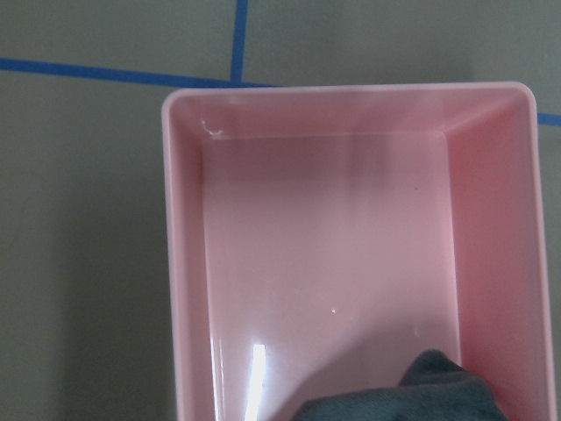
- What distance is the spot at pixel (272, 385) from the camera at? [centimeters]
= 34.9
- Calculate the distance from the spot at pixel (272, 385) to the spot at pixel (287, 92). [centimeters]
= 24.4
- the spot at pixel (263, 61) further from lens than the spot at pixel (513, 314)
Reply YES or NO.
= YES.
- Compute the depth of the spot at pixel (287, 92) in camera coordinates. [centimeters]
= 25.5
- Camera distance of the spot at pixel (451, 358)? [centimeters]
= 36.3
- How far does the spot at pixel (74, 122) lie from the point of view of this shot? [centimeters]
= 34.5
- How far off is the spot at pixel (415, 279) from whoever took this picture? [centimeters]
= 36.2
